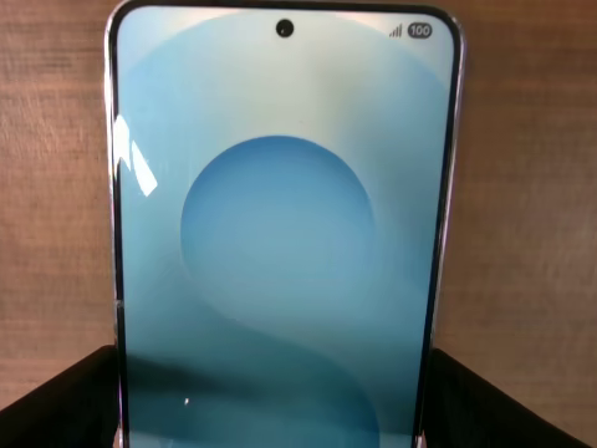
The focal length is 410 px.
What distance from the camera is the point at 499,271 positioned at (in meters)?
0.100

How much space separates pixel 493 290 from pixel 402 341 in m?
0.027

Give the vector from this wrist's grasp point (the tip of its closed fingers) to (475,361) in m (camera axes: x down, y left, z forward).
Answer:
(0.001, -0.051, 0.009)

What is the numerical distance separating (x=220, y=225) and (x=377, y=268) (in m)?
0.035

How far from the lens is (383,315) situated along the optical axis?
91 millimetres

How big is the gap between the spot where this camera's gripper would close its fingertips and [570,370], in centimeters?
7.7

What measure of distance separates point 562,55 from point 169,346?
10.9 cm

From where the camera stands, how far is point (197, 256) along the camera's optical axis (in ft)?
0.282

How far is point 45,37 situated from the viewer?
8.3 cm

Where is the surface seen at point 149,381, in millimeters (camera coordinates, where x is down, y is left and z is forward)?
(36, 34, 90)

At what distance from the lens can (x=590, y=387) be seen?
10.7 centimetres

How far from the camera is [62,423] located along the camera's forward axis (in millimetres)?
66

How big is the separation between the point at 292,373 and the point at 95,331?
0.158 feet

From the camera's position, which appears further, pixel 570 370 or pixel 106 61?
pixel 570 370

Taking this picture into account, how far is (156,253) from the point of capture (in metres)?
0.085

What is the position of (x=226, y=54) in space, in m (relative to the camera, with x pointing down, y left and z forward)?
(-0.034, 0.014, 0.080)

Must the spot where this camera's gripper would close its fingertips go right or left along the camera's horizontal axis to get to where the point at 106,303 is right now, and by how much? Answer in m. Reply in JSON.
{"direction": "left", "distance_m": 0.039}

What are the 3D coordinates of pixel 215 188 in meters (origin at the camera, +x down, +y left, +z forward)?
(-0.007, 0.017, 0.084)

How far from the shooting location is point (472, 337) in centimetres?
10.2

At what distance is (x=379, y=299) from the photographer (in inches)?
3.58

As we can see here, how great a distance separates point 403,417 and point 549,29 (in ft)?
0.308

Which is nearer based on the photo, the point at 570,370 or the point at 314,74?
the point at 314,74

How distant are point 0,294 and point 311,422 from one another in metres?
0.079
